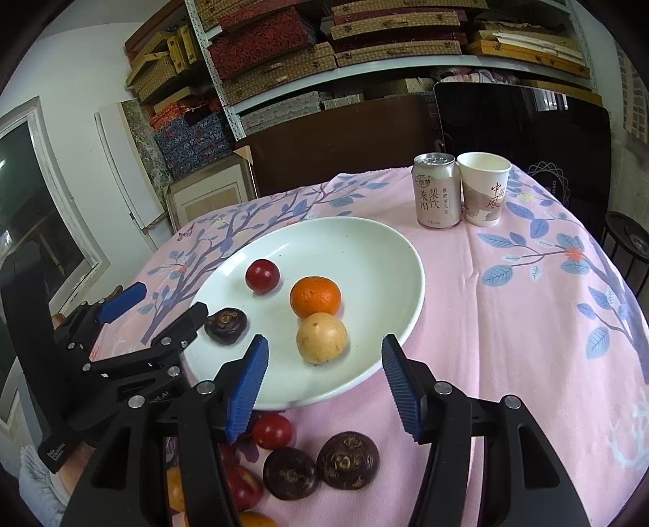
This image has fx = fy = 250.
Query: When the paper cup is dragged toward the photo's centre, which side of it trails, left or right?
Result: right
Query: In a mirrored, selfie-style preview of this shot, which way from the paper cup is the dark wrinkled fruit located at (226, 325): right or left?
Result: right
Query: With a gradient filter shading the lower part of the frame, which of the dark wrinkled fruit located at (226, 325) or the paper cup receives heavier shading?
Result: the dark wrinkled fruit
Query: Scanning this photo from bottom to top, which do you reach first, the paper cup or the dark wrinkled fruit located at (226, 325)?
Result: the dark wrinkled fruit
